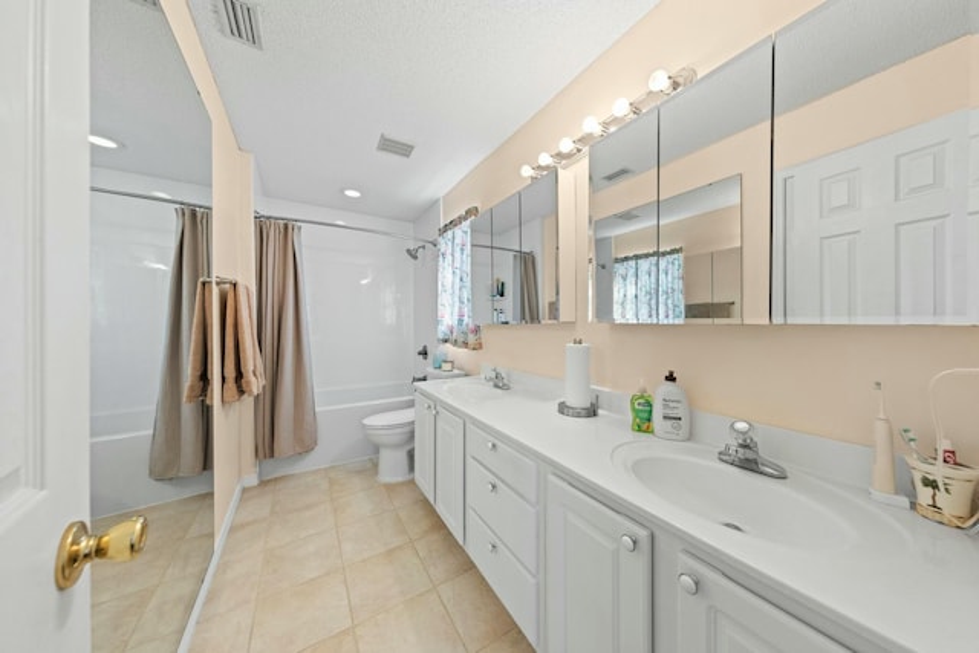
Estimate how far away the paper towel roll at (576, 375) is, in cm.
142.6
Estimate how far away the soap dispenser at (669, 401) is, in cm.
113.8
